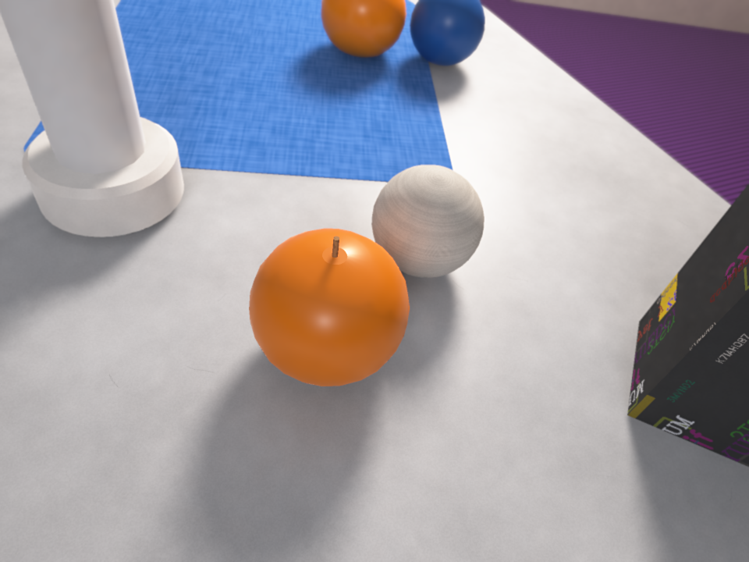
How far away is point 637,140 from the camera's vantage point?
0.456 metres

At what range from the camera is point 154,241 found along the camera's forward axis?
314 millimetres

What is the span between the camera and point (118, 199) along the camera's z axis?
290mm

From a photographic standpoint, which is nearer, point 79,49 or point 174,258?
point 79,49

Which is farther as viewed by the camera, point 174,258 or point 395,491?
point 174,258

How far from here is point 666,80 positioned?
87.76 inches

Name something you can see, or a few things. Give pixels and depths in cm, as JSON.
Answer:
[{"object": "ball", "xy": [447, 30], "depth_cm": 45.4}]

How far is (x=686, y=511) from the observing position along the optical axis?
24.3 cm

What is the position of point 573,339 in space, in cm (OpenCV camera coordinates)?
(11.1, 3.3, 30.3)

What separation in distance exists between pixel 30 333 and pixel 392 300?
0.179 metres

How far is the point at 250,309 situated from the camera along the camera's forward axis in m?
0.240

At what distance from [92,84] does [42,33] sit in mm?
28

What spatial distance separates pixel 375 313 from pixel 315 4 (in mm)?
455

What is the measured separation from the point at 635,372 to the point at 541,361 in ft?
0.162

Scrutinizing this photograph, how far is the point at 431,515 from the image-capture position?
9.00 inches

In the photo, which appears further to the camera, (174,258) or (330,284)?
(174,258)

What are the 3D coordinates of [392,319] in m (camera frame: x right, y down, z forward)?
(0.007, 0.016, 0.230)

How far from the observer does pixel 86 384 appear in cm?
24.9
